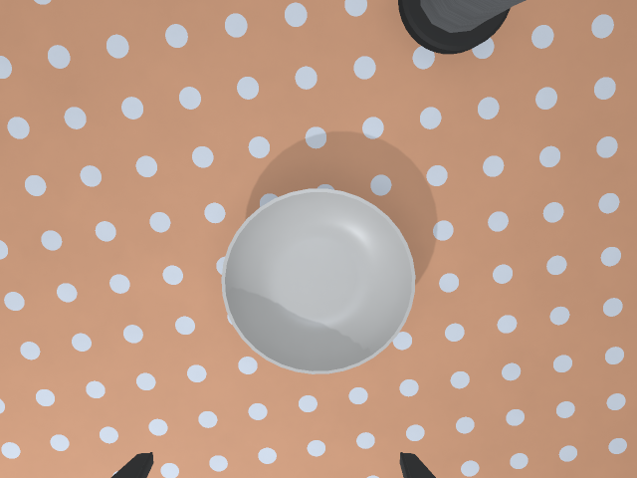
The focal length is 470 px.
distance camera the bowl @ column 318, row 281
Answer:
43.8 cm
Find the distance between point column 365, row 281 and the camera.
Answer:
43.9 cm
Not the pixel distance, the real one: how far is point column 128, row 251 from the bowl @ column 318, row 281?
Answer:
17.7 cm
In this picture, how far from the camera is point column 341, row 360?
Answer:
43.2 cm
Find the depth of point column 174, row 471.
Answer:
48.4 cm
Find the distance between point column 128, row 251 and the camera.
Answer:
43.4 cm
